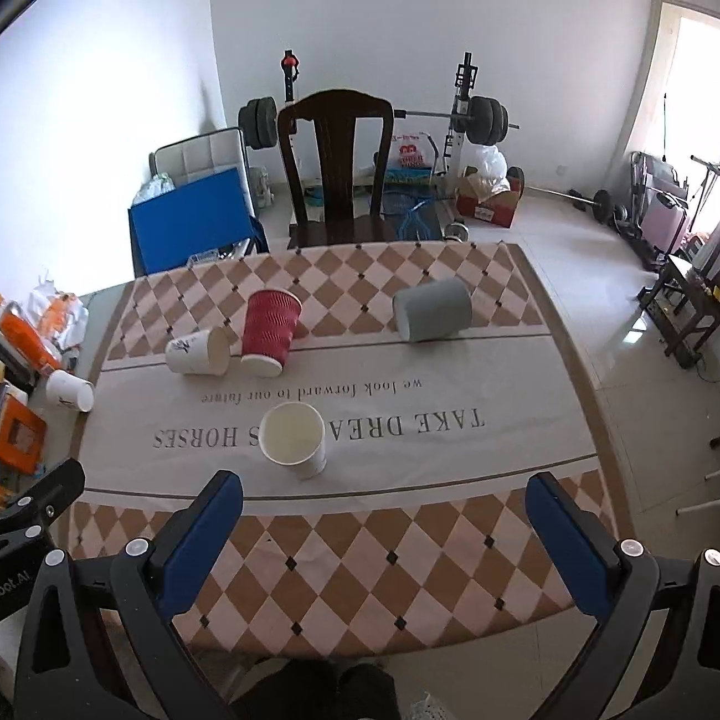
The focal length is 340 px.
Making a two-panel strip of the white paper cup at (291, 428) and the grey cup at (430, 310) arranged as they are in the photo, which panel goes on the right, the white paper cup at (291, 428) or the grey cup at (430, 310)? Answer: The grey cup
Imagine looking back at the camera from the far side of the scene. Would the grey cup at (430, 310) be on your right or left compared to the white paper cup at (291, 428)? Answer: Left
